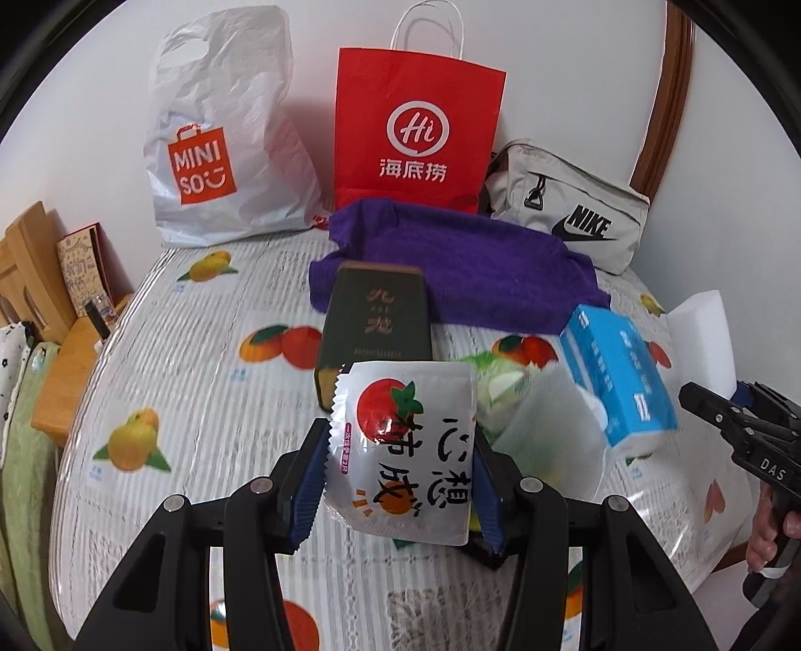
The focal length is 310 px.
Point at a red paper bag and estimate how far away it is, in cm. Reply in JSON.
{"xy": [415, 130], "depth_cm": 34.2}
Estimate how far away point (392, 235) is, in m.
0.42
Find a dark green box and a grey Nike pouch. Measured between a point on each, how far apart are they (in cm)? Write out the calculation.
Dark green box: at (376, 320), depth ≈ 21.9 cm
Grey Nike pouch: at (571, 220), depth ≈ 42.2 cm
Offset in the image plane ≈ 36.4 cm
Depth offset = 42.2 - 21.9 = 20.3 cm
Total distance = √(offset in the image plane² + depth offset²) = √(36.4² + 20.3²) = 41.7 cm
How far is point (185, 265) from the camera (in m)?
0.33
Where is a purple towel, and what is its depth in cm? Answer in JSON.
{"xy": [450, 261], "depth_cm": 39.1}
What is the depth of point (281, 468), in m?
0.08
